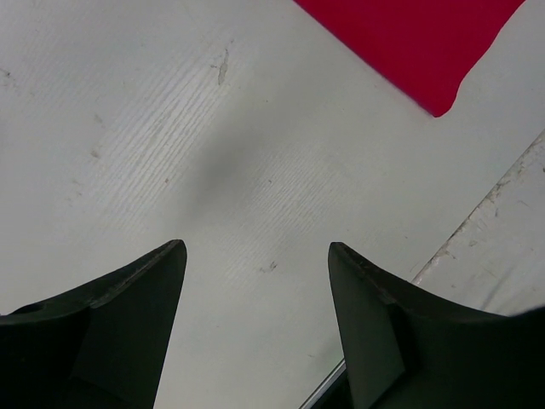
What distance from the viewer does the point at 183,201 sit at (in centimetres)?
30.5

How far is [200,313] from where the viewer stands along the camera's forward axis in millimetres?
335

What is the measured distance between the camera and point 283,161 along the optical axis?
310mm

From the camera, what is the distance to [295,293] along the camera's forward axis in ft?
1.132

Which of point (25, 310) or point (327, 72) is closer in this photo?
point (25, 310)

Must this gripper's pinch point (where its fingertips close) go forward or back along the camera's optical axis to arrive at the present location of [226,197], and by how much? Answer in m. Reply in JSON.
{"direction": "forward", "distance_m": 0.161}

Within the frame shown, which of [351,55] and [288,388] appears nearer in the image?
[351,55]

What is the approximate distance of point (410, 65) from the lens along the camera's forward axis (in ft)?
0.992

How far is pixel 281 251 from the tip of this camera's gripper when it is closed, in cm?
18.4

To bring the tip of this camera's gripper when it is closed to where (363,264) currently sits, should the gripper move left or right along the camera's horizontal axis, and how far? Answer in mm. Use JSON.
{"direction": "right", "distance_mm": 37}

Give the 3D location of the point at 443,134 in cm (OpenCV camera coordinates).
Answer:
(17.3, -7.5, 32.7)

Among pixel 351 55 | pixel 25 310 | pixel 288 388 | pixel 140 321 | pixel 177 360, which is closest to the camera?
pixel 25 310

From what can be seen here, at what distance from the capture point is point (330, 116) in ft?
1.005

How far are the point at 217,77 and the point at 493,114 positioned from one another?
0.898ft

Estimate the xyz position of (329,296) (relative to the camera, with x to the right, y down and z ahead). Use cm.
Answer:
(6.4, 9.1, 35.2)

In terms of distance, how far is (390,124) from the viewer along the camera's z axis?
0.317 m

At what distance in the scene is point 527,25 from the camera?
0.313 m

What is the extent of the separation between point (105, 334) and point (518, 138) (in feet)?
1.341

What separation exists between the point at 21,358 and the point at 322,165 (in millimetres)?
285

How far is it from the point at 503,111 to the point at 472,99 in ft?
0.127

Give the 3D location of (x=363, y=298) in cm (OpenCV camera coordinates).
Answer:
(2.8, 2.6, 9.7)

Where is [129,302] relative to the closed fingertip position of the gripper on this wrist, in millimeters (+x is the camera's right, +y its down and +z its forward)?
(-33, 9, -57)

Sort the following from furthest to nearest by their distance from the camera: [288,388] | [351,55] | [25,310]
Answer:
[288,388] → [351,55] → [25,310]

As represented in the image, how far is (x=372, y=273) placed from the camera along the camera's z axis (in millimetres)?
102

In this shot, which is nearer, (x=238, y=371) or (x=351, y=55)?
(x=351, y=55)

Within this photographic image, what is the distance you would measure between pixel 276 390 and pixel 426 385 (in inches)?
13.83

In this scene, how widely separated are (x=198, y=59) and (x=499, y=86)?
289 mm
